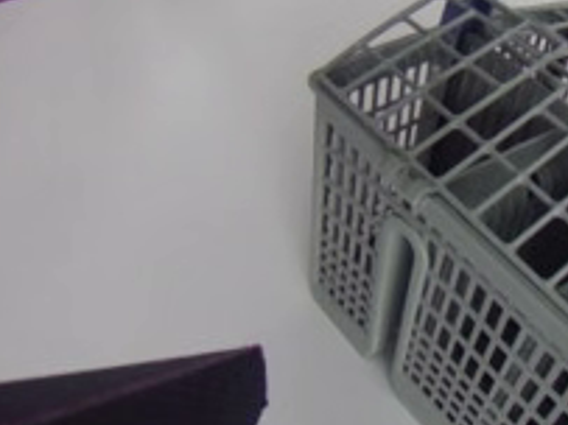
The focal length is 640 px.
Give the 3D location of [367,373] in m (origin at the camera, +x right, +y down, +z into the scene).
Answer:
(0.034, 0.070, 0.269)

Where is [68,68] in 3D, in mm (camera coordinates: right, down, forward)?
(-157, -98, 428)

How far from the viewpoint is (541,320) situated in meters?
0.164

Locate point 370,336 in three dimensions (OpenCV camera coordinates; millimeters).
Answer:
(35, 51, 257)

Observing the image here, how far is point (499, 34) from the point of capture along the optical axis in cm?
22.2

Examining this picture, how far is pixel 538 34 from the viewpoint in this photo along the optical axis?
224 millimetres

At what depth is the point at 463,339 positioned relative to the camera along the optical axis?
0.201 metres

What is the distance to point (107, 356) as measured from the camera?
27.6cm

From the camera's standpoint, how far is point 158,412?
0.076 m

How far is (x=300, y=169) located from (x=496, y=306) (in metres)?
0.190

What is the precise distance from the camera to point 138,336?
0.929 feet

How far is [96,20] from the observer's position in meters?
0.471

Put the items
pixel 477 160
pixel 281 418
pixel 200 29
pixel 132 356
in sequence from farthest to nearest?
1. pixel 200 29
2. pixel 132 356
3. pixel 281 418
4. pixel 477 160

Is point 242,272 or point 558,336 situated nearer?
point 558,336

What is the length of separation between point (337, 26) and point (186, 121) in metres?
0.152

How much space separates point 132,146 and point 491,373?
0.252 meters

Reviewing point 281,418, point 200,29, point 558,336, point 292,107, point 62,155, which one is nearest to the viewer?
point 558,336

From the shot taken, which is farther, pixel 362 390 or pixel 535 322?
pixel 362 390

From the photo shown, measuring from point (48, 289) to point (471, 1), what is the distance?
0.233 m

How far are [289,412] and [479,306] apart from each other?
4.16 inches

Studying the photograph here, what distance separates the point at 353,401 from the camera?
0.854 ft

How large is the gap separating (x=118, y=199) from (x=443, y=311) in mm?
202

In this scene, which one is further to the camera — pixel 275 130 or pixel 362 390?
pixel 275 130
